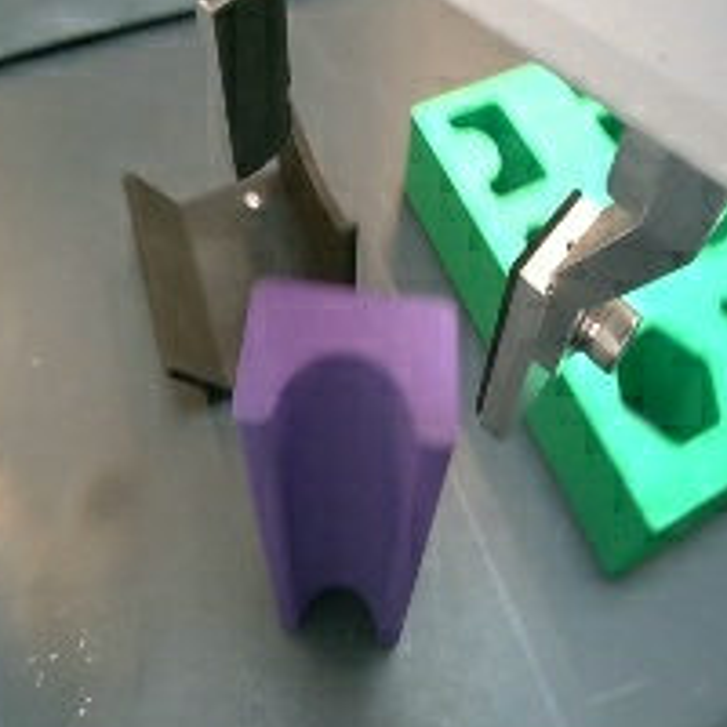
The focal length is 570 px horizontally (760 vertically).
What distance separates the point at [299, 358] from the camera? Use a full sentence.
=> The distance from the camera to the point at [299, 358] is 15 cm.
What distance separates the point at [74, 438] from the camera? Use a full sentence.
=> The distance from the camera to the point at [74, 438] is 30 cm.
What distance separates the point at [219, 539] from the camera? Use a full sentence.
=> The distance from the camera to the point at [219, 539] is 29 cm.
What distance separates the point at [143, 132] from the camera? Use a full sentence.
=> The distance from the camera to the point at [143, 132] is 41 cm.
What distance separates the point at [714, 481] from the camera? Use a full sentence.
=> The distance from the camera to the point at [714, 481] is 26 cm.
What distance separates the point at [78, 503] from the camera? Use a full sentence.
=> The distance from the camera to the point at [78, 503] is 29 cm.
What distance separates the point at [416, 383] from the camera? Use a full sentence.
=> The point at [416, 383] lies at roughly 15 cm from the camera.
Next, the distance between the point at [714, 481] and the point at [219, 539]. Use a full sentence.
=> The distance of the point at [714, 481] from the point at [219, 539] is about 23 cm.
